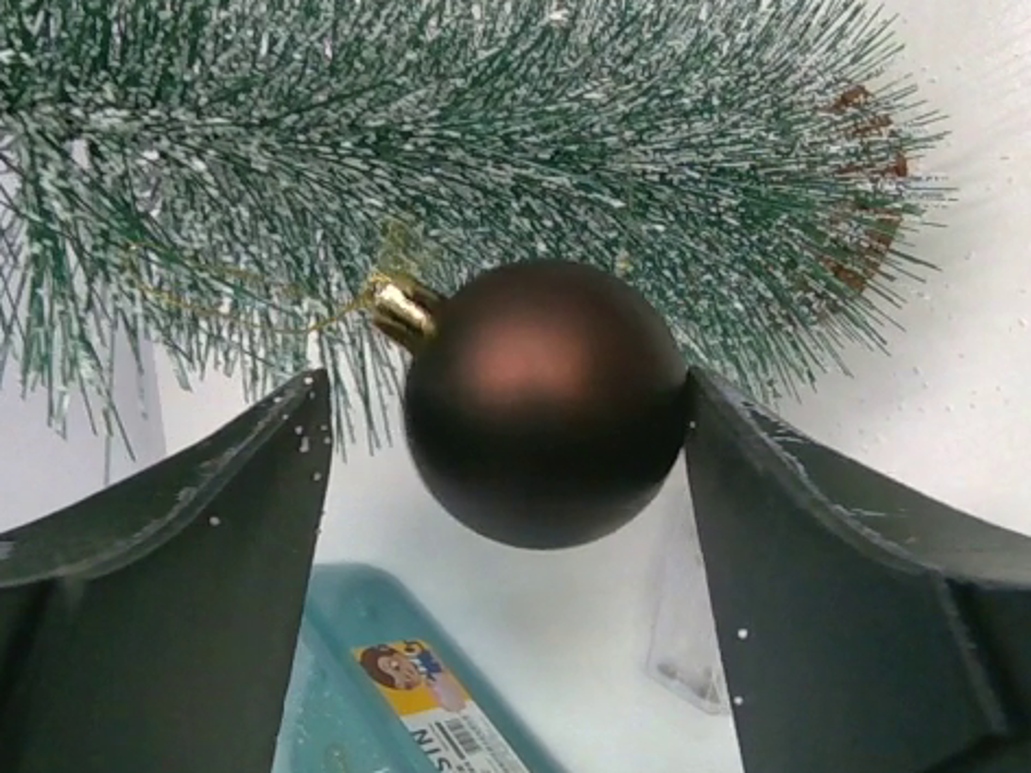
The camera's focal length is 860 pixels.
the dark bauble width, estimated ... 4.5 cm
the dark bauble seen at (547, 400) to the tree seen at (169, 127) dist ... 7.8 cm
